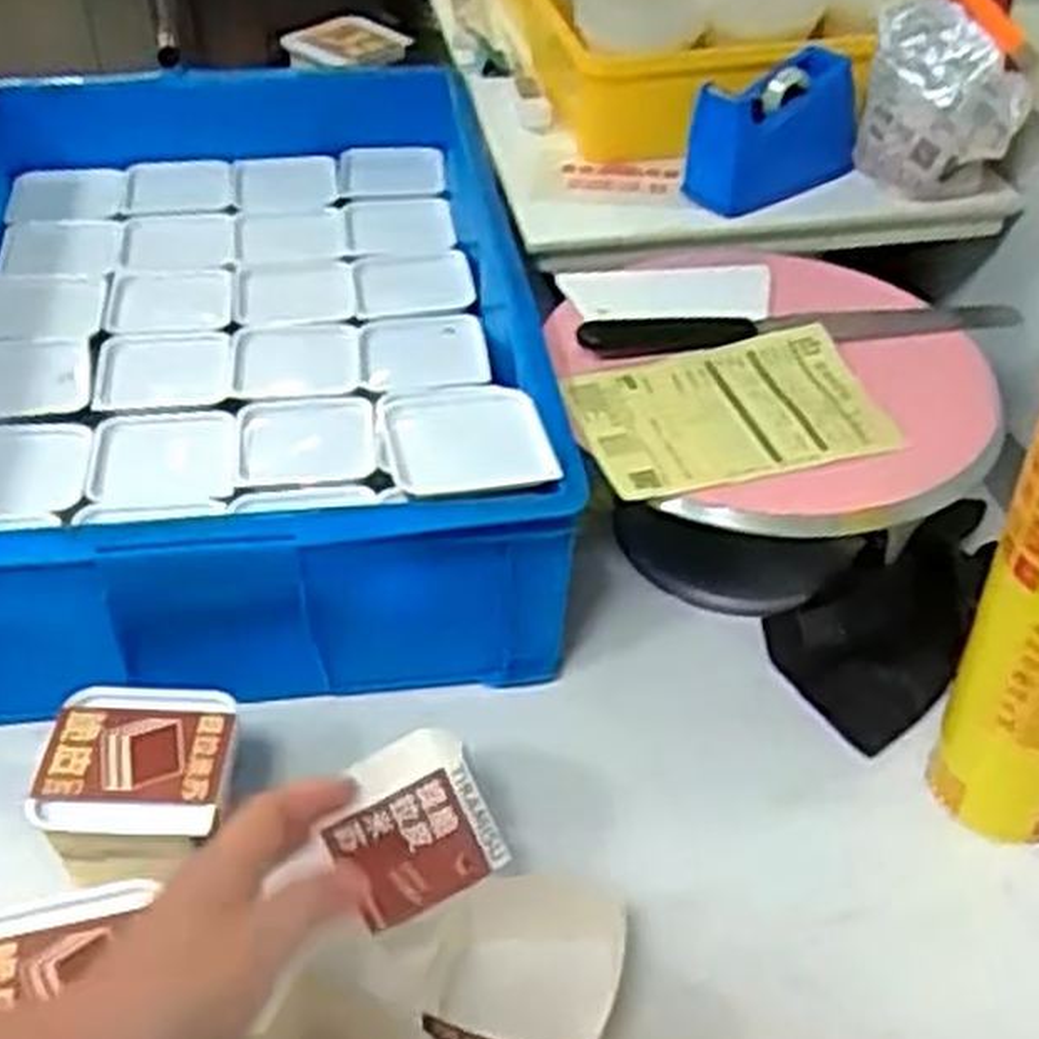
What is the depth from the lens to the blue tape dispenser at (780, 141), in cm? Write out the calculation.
Edge pixels: (687, 131), (857, 131)
Physical size across the view: about 12.9 cm
Size in pixels = 857 - 687 = 170 px
Focal length: about 1270 px
Depth = focal length * physical size / size in pixels = 1270 * 12.9 / 170 = 96.4 cm
